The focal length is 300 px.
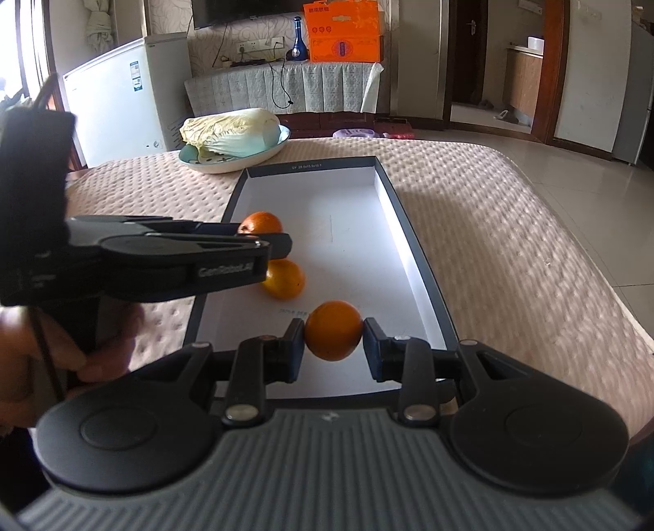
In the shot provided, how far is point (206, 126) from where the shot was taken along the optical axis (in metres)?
0.47

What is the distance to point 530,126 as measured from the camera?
7.583ft

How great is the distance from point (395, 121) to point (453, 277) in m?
1.95

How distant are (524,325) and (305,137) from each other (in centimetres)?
176.6

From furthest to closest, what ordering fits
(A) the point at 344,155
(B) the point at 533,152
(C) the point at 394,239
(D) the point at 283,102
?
(B) the point at 533,152 → (D) the point at 283,102 → (A) the point at 344,155 → (C) the point at 394,239

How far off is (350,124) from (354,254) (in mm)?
1628

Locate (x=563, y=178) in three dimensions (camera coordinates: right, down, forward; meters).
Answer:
(1.576, -0.493, 1.577)

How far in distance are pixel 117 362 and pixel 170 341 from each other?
0.09 m

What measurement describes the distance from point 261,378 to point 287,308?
0.18 metres

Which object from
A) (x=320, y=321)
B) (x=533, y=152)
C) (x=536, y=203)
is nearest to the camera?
(x=320, y=321)

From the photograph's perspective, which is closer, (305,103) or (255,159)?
(255,159)

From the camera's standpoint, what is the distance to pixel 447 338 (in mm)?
182

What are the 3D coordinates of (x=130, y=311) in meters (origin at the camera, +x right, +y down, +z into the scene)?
(-0.116, 0.035, 0.144)

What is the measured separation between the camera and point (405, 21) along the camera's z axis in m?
1.55

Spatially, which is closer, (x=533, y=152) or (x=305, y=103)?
(x=305, y=103)

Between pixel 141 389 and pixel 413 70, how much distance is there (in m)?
2.23

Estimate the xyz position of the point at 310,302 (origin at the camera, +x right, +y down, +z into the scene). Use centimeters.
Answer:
(-1.8, 4.3, 25.2)

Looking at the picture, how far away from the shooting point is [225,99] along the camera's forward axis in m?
1.66

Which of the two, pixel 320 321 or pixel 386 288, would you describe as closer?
pixel 320 321

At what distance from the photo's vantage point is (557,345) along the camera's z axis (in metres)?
0.19

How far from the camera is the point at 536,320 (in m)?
0.22

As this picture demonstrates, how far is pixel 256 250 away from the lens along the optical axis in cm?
15.3

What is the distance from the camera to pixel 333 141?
1.803ft
